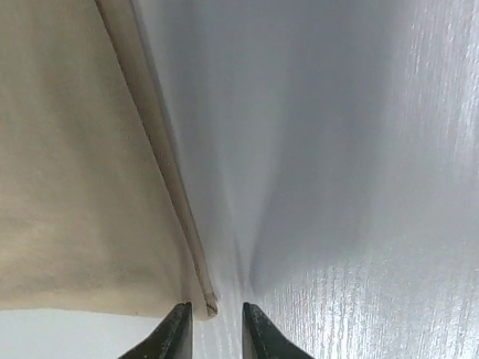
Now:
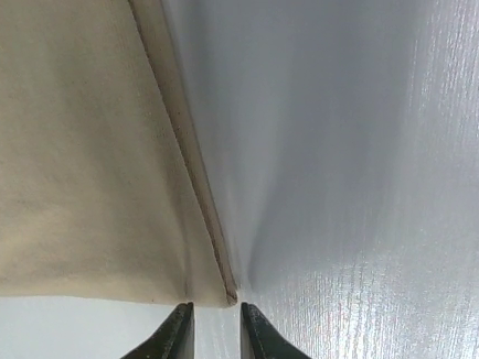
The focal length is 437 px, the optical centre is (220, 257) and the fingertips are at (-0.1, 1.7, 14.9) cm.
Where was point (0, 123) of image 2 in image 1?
out of view
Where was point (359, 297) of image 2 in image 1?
[346, 301]
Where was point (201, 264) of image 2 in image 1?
[183, 278]
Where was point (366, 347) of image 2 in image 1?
[352, 351]
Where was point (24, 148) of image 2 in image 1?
[9, 167]
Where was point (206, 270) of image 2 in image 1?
[188, 284]
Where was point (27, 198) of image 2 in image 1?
[11, 215]
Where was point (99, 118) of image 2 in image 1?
[82, 141]
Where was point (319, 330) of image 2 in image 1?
[309, 335]
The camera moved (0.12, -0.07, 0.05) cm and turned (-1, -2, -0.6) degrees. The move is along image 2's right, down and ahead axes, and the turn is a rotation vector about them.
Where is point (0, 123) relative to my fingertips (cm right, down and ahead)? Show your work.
Match in image 1: out of view, so can't triangulate
Estimated depth: about 14.5 cm
Right of the camera = (x - centre x) * depth / focal length = (0 - 220) * 14.5 / 437 = -7.3 cm
Down from the camera = (y - centre y) * depth / focal length = (123 - 257) * 14.5 / 437 = -4.4 cm
From the fingertips = (right, down, depth) - fingertips = (-7.3, -4.4, 14.5) - (-0.1, 1.7, 14.9) = (-7.2, -6.1, -0.4) cm
Between the fingers? no
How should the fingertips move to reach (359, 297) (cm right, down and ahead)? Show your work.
Match in image 1: (346, 301)
Lens distortion: small
With the camera's turn undone = (346, 301) rotated by (1, 2, 0.6) degrees = (362, 295)
Parallax in x = 362 - 359 = 3 px, too small to triangulate
Estimated depth: about 14.1 cm
Right of the camera = (x - centre x) * depth / focal length = (359 - 220) * 14.1 / 437 = 4.5 cm
Down from the camera = (y - centre y) * depth / focal length = (297 - 257) * 14.1 / 437 = 1.3 cm
From the fingertips = (right, down, depth) - fingertips = (4.5, 1.3, 14.1) - (-0.1, 1.7, 14.9) = (4.6, -0.4, -0.8) cm
Between the fingers? maybe
